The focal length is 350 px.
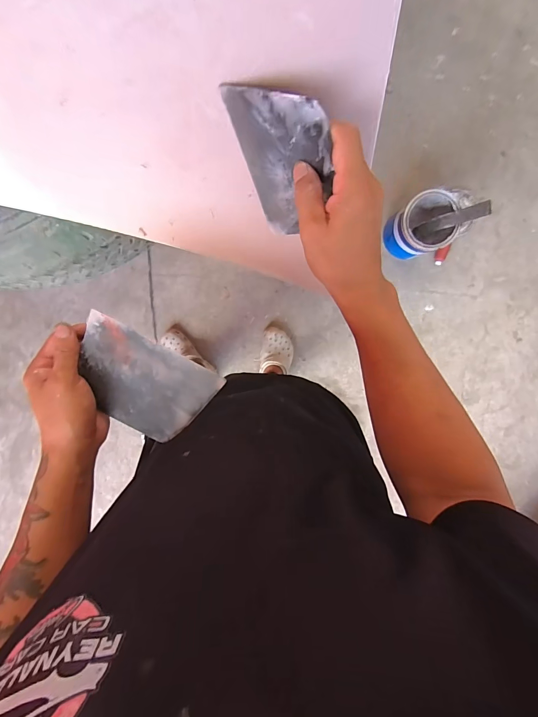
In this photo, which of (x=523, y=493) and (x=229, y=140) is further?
(x=523, y=493)

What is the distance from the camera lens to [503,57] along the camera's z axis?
1.08 m

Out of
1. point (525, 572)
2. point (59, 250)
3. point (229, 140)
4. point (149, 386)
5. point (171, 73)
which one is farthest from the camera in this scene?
point (59, 250)

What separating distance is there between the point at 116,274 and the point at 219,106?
1149 mm

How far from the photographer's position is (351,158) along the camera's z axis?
0.26 meters

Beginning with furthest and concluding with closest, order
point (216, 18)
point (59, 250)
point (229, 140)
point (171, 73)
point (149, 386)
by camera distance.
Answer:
point (59, 250) > point (149, 386) > point (229, 140) > point (171, 73) > point (216, 18)

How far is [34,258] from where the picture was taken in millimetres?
448

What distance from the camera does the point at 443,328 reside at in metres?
1.28

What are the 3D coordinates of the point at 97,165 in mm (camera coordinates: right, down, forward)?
(-171, -193, 353)

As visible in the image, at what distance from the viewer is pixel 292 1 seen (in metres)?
0.24

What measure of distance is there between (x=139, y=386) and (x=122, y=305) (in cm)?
101.8

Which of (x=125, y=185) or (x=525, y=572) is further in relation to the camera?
(x=125, y=185)

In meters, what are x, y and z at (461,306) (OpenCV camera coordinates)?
(0.675, -0.181, 1.237)

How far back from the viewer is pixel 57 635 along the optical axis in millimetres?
179

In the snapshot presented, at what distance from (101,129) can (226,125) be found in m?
0.12

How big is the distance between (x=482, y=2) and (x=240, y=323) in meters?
1.21

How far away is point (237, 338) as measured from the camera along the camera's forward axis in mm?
1267

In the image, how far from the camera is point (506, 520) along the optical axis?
10.36 inches

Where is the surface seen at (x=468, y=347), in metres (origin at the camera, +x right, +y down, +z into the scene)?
(0.717, -0.040, 1.268)

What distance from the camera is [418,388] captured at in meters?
0.30

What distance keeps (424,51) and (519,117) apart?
0.41 m

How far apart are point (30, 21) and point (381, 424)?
1.389ft

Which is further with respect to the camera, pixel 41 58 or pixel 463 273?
pixel 463 273
